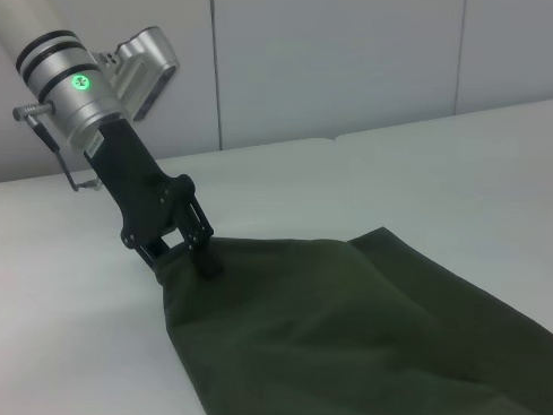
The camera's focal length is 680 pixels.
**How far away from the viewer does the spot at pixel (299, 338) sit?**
In this image, the depth of the spot at pixel (299, 338) is roughly 51 cm.

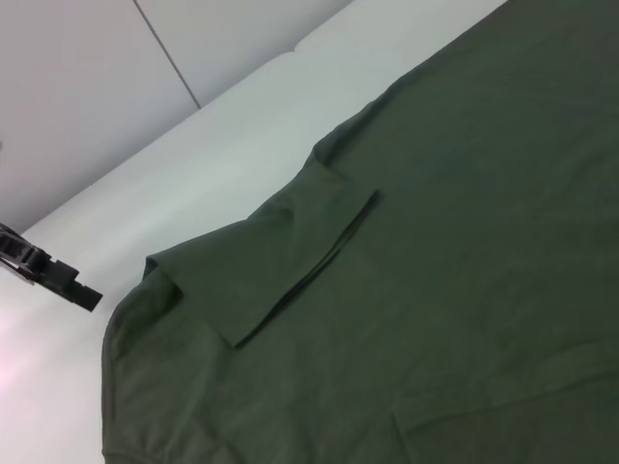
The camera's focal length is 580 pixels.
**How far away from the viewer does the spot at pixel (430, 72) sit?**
In this image, the depth of the spot at pixel (430, 72) is roughly 65 cm.

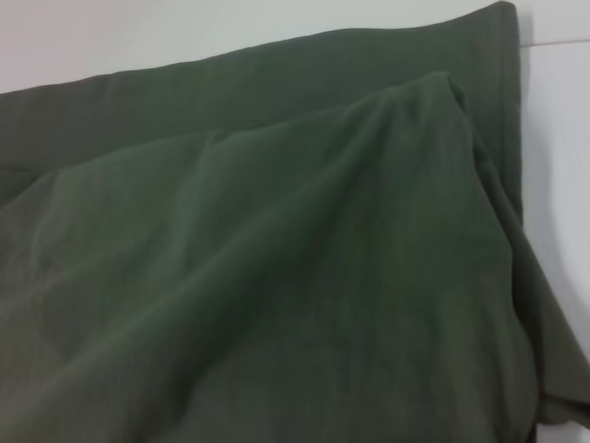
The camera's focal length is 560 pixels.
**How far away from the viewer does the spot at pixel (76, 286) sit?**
In this image, the depth of the spot at pixel (76, 286) is roughly 30 cm.

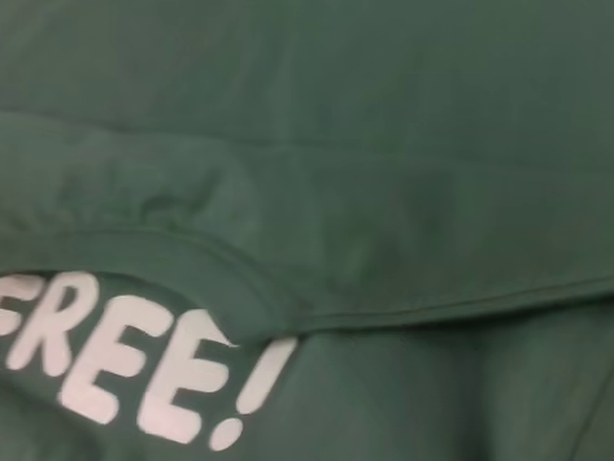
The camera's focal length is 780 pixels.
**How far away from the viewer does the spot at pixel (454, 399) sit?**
In this image, the depth of the spot at pixel (454, 399) is roughly 26 cm.

